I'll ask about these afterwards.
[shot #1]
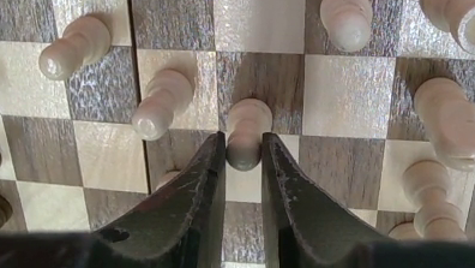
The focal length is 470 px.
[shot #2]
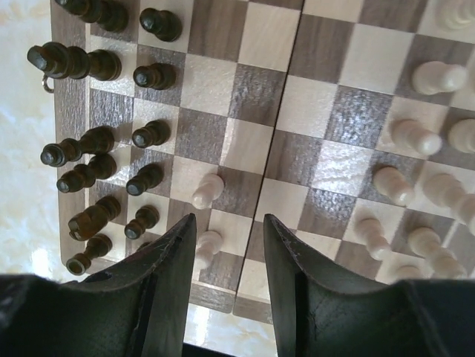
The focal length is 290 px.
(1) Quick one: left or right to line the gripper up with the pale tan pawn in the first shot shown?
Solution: left
